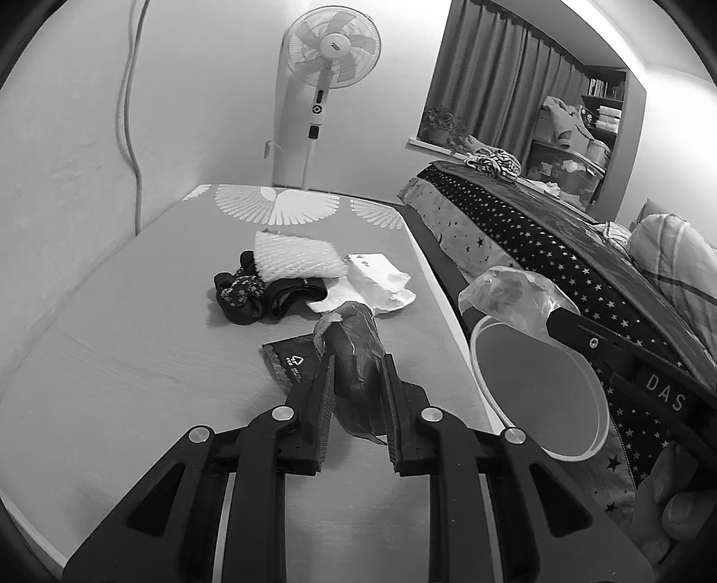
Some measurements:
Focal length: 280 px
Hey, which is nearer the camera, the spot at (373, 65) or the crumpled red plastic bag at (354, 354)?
the crumpled red plastic bag at (354, 354)
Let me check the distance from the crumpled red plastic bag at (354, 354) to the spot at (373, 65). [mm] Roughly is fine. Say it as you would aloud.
one thousand three hundred sixty-eight millimetres
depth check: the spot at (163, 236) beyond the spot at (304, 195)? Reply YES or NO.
NO
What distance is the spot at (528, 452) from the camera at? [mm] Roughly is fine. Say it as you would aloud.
fifty-five millimetres
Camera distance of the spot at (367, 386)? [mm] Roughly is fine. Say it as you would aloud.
one hundred nine millimetres
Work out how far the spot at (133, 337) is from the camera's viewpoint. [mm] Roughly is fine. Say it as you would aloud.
one hundred ninety-five millimetres
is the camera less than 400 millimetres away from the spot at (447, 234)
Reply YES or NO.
NO
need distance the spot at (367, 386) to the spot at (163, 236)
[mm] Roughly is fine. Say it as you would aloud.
three hundred ninety-seven millimetres
